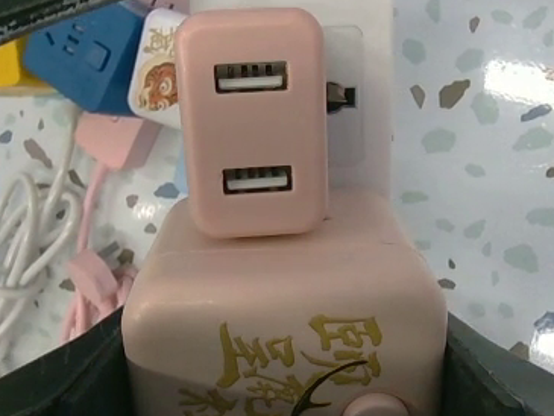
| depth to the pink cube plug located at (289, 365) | 10 cm |
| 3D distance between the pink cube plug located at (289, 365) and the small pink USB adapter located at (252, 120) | 4 cm |
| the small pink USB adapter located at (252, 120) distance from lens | 11 cm |
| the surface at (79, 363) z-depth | 10 cm |
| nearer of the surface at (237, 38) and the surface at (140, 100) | the surface at (237, 38) |
